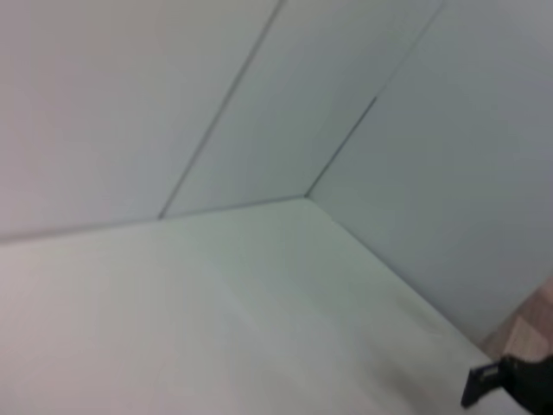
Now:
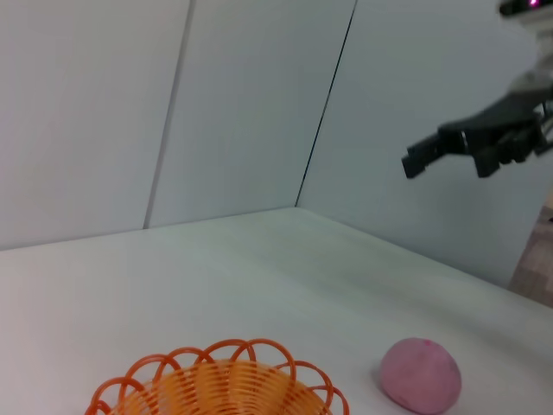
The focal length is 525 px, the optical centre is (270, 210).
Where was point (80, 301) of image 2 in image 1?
[86, 331]
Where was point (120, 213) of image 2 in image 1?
[138, 208]
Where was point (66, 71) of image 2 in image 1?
[124, 86]
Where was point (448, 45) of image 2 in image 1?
[509, 100]
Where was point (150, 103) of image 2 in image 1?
[199, 113]
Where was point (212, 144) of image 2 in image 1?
[245, 148]
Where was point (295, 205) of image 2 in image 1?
[306, 195]
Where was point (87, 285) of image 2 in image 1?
[95, 307]
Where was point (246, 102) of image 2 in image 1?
[292, 111]
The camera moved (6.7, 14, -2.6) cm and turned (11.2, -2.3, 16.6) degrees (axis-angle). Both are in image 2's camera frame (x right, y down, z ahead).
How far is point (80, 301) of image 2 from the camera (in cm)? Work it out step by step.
In image 1: (86, 331)
Lens distortion: small
Without the rotation = (86, 331) rotated by (-11.2, 2.3, -16.6) degrees = (156, 491)
Shift in y = 491 - 301 = 190 px
Pixels from centre = 491 - 210 = 281 px
Depth = (focal length * move down - pixels from centre * move ahead) / shift = (525 * 14 - 281 * (-2.6)) / 190 = (7350 - (-730.6)) / 190 = 8080.6 / 190 = 42.5 cm
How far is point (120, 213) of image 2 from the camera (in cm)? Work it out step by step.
In image 1: (138, 208)
Lens distortion: small
Without the rotation = (138, 208) rotated by (-11.2, 2.3, -16.6) degrees = (177, 346)
Shift in y = 346 - 213 = 133 px
Pixels from centre = 346 - 210 = 136 px
Depth = (focal length * move down - pixels from centre * move ahead) / shift = (525 * 14 - 136 * (-2.6)) / 133 = (7350 - (-353.6)) / 133 = 7703.6 / 133 = 57.9 cm
